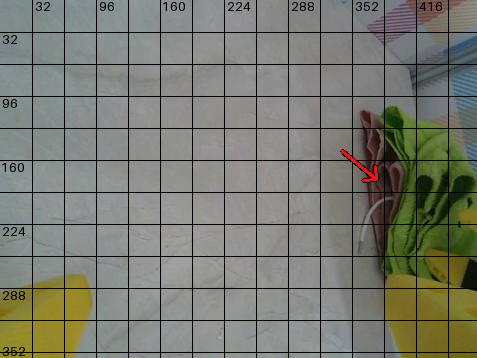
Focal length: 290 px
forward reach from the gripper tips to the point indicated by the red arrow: 13.3 in
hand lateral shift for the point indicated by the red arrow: right by 8.7 in
